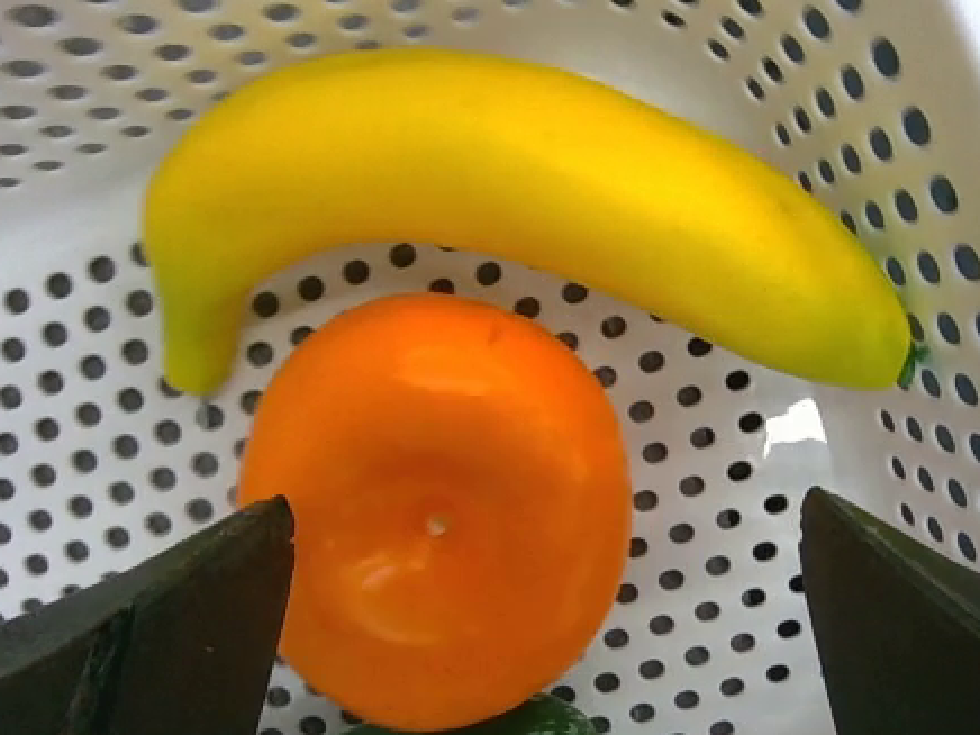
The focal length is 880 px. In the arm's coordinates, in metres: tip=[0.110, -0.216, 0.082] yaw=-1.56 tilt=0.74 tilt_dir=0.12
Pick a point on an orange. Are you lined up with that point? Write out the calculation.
Orange: pixel (443, 450)
Spot straight below the gripper: (551, 501)
Offset right in the image ≈ -0.019 m
Offset up in the image ≈ 0.009 m
Image right, in the arm's axes = (cos(yaw), sin(yaw)) = (cos(-1.56), sin(-1.56)) = (0.011, -1.000)
Image up, in the arm's axes = (-sin(yaw), cos(yaw)) = (1.000, 0.011)
Move = offset right × image right + offset up × image up = -0.019 × (0.011, -1.000) + 0.009 × (1.000, 0.011) = (0.009, 0.019) m
Goal = tip + move = (0.110, -0.216) + (0.009, 0.019) = (0.119, -0.197) m
Length of the move = √(0.009² + 0.019²) = 0.021 m
Lined up (within 0.02 m)? 0.021 ≥ 0.02, so no
